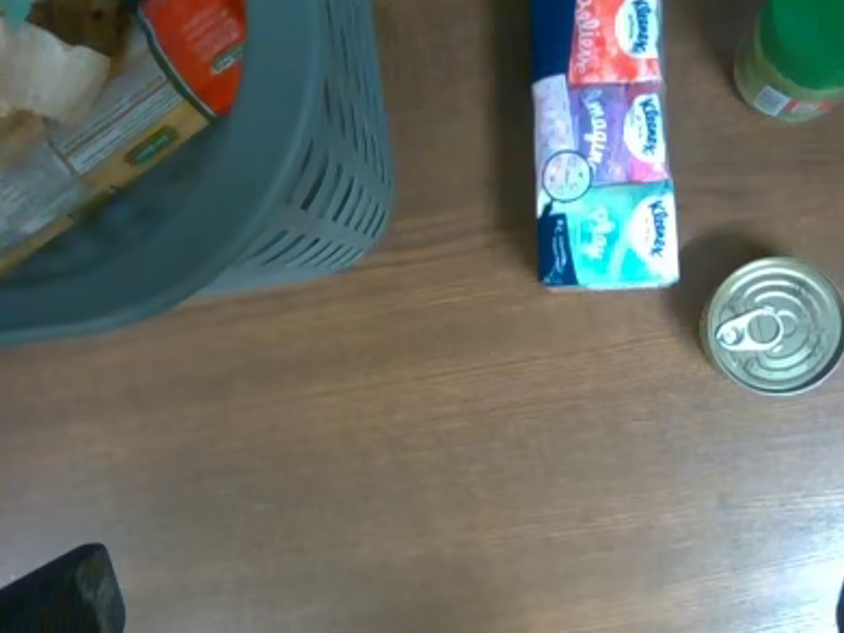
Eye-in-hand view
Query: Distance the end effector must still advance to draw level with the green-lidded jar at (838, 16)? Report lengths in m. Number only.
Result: 0.294
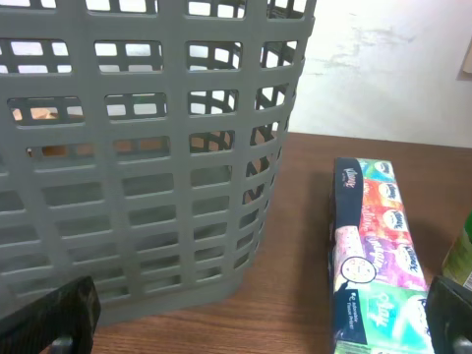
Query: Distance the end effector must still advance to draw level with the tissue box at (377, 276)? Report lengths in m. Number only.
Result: 0.119
